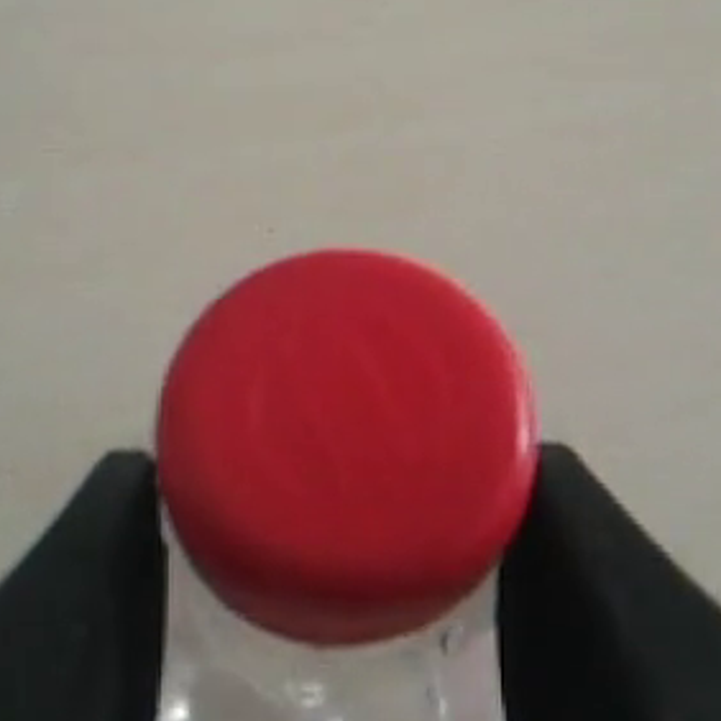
Operator: Please work out how wide the red cap is. Give it in centimeters. Tell me briefly.
Robot: Looks like 3.0 cm.
Operator: How far is the red cap from me, looking through this camera? Give it in centimeters. Tell me briefly.
Robot: 10.0 cm from the camera.
